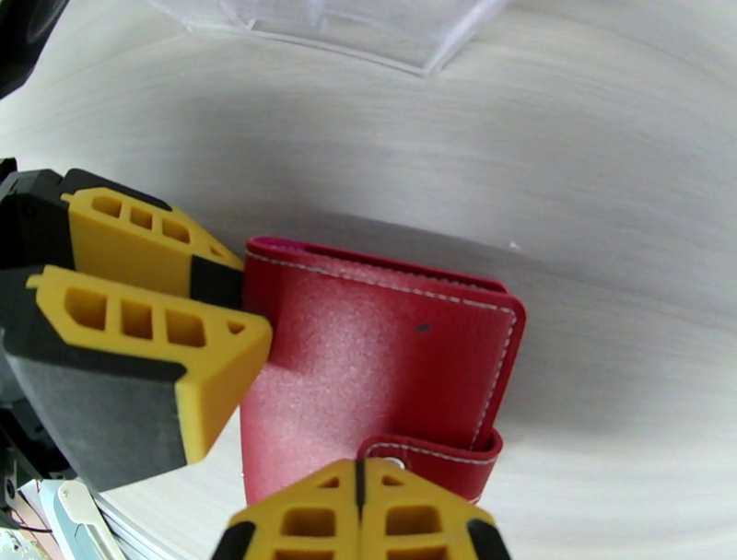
| estimated depth of pixel (x=573, y=74) (m) | 0.077 |
| pixel (x=654, y=424) z distance from camera (m) | 0.088 |
| camera range to pixel (x=228, y=140) (m) | 0.111 |
| depth reading for pixel (x=634, y=23) (m) | 0.065 |
| distance from camera to pixel (x=291, y=264) (m) | 0.094 |
| pixel (x=391, y=376) depth (from camera) (m) | 0.090 |
